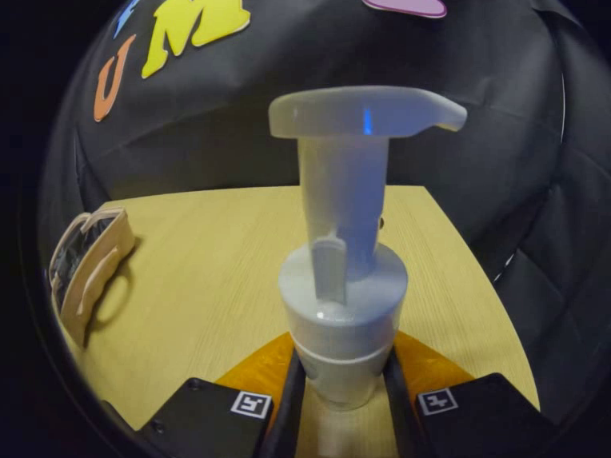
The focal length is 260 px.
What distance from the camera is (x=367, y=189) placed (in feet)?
0.21

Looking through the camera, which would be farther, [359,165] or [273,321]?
[273,321]

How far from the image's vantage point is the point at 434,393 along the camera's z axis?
65 millimetres

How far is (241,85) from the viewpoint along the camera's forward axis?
1.644ft

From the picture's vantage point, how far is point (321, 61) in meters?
0.45

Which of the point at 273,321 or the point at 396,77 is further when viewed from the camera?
the point at 396,77

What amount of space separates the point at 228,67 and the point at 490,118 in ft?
2.05

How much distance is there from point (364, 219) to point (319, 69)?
54.6 centimetres

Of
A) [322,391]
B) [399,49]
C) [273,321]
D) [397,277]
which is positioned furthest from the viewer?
[399,49]

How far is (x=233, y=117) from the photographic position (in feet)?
1.81

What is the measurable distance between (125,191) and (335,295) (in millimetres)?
810

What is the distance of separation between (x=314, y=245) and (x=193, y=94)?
65.7 cm

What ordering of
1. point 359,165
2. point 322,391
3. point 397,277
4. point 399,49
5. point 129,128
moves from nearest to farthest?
point 359,165 → point 397,277 → point 322,391 → point 399,49 → point 129,128

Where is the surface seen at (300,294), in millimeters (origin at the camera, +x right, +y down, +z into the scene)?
(-2, 24, 83)

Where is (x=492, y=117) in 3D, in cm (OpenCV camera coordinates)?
(42.8, -31.2, 45.6)

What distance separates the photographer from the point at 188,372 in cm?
20.7

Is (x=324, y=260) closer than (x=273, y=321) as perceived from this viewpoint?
Yes

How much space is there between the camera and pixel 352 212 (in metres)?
0.07

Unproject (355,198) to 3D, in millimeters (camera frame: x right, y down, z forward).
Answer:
(12, -9, 65)

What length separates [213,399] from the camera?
0.227 ft

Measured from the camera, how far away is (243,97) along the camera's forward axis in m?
0.52

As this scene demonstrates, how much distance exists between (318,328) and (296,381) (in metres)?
0.04

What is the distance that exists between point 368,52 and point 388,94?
0.55 meters
